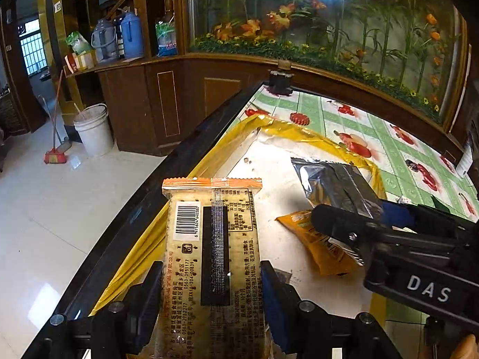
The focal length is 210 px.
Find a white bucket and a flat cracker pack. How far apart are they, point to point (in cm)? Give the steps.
White bucket: pixel (93, 129), depth ≈ 139.7 cm
Flat cracker pack: pixel (211, 260), depth ≈ 10.6 cm
Gap in the image plane ≈ 113.6 cm
Depth gap = 139.7 - 10.6 = 129.1 cm
Straight-line distance = √(gap in the image plane² + depth gap²) = √(113.6² + 129.1²) = 172.0 cm
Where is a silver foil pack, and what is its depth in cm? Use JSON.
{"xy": [334, 180], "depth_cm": 13.2}
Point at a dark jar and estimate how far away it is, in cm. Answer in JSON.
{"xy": [279, 81], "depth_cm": 42.7}
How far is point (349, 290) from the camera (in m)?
0.15
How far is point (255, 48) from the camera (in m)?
0.91
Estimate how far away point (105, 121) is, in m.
1.44
